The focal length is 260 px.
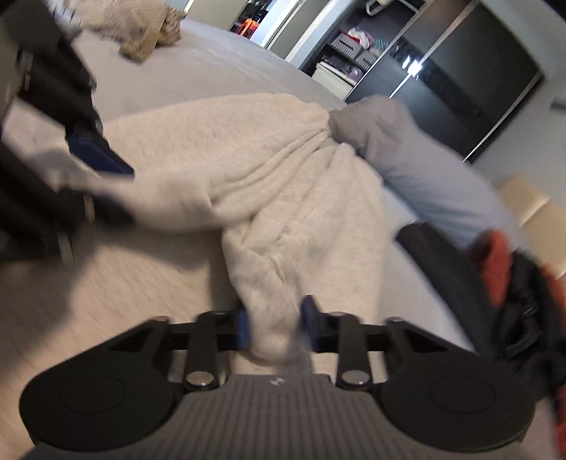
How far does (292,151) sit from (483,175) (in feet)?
7.396

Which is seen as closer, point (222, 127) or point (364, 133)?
point (222, 127)

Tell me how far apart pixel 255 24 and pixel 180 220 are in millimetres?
4252

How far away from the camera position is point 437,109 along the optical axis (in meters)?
1.882

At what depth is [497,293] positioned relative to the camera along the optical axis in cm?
44.6

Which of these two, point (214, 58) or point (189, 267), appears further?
point (214, 58)

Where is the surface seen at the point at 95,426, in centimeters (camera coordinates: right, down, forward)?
(-3.6, 3.8, 3.3)

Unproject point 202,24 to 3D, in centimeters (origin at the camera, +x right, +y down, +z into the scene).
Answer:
(-37.7, -106.3, 95.8)

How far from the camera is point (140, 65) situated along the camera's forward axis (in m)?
0.311

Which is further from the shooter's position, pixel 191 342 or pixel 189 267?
pixel 189 267

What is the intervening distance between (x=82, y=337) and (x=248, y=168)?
158mm

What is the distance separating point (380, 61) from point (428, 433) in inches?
105.18

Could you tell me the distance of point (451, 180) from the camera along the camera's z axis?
57.1 cm

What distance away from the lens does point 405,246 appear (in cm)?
41.1

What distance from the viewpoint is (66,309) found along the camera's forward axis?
98 mm

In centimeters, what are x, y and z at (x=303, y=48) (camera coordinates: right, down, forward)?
(23.9, -178.4, 201.7)

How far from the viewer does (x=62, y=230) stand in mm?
80

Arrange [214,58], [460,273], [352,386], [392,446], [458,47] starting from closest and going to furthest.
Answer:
[392,446] → [352,386] → [460,273] → [214,58] → [458,47]

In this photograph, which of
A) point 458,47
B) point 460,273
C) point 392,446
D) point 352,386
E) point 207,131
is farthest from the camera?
point 458,47

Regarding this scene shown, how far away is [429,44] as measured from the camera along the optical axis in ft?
5.275

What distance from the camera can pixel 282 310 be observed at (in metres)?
0.119

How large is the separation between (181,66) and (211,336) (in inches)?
19.64

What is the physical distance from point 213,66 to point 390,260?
1.766ft
